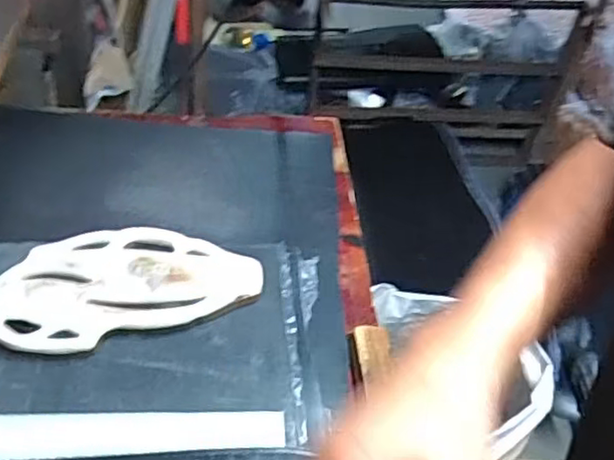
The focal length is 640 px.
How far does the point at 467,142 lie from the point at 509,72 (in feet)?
0.835

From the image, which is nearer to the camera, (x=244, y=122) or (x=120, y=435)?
(x=120, y=435)

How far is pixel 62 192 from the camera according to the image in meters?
0.690

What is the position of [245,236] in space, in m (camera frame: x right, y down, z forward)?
(-0.065, 0.007, 0.677)

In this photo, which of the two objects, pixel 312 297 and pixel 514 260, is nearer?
pixel 514 260

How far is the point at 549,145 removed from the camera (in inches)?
85.13

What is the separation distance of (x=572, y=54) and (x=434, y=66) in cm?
43.1

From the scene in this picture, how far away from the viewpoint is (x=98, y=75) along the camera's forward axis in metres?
1.977

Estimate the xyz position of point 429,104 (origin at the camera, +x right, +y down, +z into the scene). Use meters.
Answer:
(0.400, -0.411, 2.097)

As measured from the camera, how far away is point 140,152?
0.764 meters

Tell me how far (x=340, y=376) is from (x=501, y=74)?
1.679m

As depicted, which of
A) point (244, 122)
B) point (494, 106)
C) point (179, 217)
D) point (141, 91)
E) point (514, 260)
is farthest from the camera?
point (494, 106)

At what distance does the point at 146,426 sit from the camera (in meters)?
0.488

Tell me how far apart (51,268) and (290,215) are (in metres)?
0.254

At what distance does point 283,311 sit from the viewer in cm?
61.7

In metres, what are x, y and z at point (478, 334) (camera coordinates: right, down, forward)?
(0.085, 0.052, 0.320)

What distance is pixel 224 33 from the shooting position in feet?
7.986

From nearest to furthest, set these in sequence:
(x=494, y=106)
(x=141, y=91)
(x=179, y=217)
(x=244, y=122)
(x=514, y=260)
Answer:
(x=514, y=260) < (x=179, y=217) < (x=244, y=122) < (x=141, y=91) < (x=494, y=106)

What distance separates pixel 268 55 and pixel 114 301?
5.536 feet

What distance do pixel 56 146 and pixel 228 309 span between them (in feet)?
1.032

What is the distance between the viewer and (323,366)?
0.577 metres

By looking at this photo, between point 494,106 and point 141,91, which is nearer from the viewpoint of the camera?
point 141,91

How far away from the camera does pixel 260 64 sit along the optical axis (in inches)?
83.52
